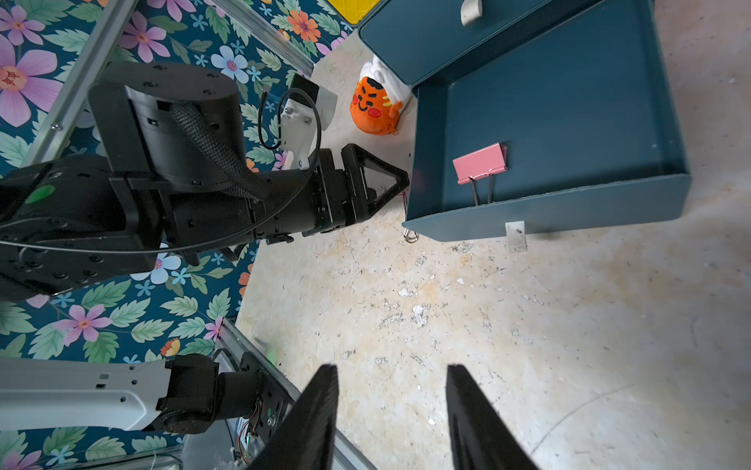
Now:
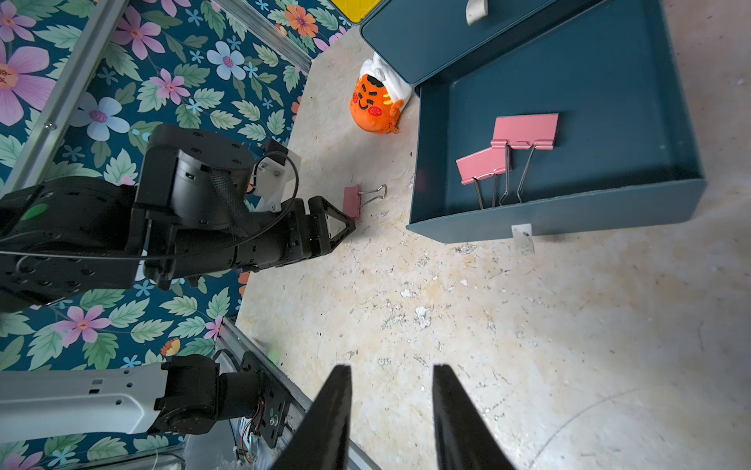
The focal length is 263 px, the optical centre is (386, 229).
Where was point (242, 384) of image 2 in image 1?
[240, 384]
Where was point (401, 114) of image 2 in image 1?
[400, 116]
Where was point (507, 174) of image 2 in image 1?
[503, 174]
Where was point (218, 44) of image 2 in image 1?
[222, 48]
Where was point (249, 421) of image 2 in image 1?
[246, 421]
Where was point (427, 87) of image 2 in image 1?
[425, 88]
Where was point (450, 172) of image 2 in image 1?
[447, 171]
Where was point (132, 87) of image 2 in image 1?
hidden
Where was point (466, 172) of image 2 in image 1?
[462, 172]
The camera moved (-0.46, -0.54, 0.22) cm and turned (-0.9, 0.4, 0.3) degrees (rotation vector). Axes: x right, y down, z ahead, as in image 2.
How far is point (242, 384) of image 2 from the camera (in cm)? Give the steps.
In image 1: (240, 384)
Lens distortion: small, but non-square pixels can throw off triangulation
Estimated depth ≈ 42.8 cm
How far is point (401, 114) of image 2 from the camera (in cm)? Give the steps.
In image 1: (400, 116)
Lens distortion: small, but non-square pixels can throw off triangulation
Estimated depth ≈ 39.0 cm
